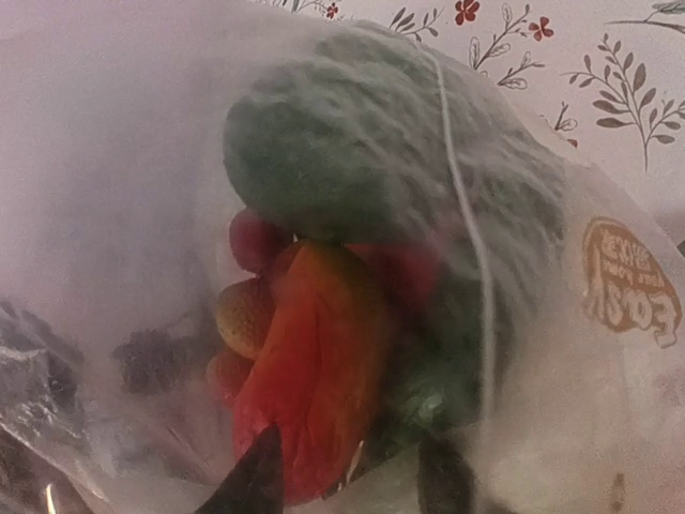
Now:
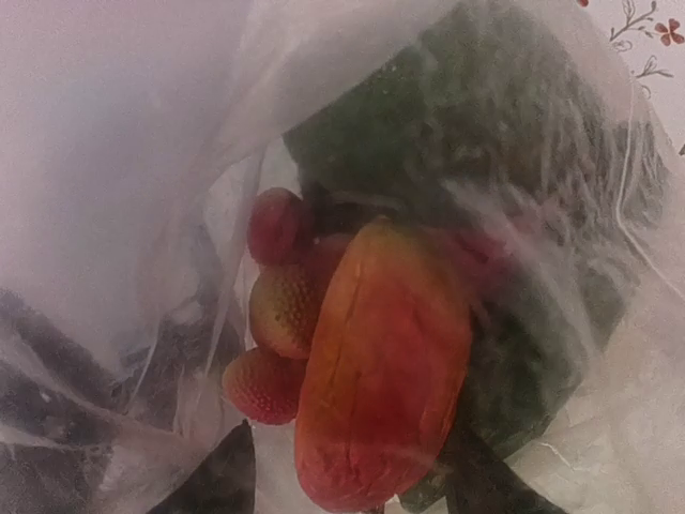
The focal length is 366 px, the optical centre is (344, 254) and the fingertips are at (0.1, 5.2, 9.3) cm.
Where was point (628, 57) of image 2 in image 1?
[508, 57]
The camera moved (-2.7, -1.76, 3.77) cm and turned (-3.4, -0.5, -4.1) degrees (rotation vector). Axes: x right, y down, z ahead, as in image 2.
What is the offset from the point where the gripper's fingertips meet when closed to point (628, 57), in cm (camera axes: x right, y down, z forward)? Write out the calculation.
Match in image 1: (508, 57)
Lens distortion: too large to triangulate
Depth: about 9.7 cm
Right of the camera: about 11.1 cm
Down from the camera: about -7.7 cm
From the fingertips = (right, down, depth) - fingertips = (11.1, -7.7, 9.7) - (0.1, 5.2, 9.3) = (11.0, -12.9, 0.4) cm
Is that point where the fingertips would close? no
